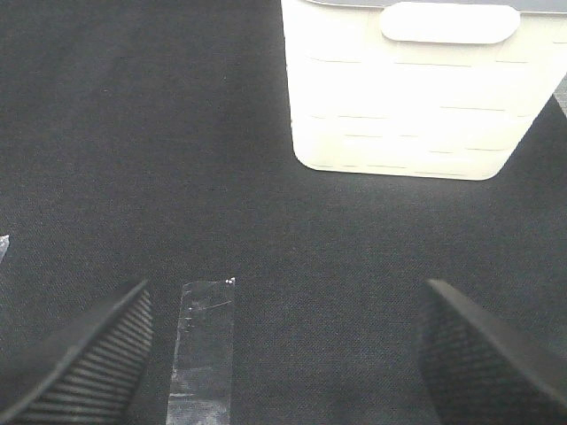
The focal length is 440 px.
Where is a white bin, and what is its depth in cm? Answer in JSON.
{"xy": [408, 96], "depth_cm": 34.6}
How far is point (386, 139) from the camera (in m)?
0.391
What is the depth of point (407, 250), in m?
0.387
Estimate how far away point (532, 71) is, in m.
0.315
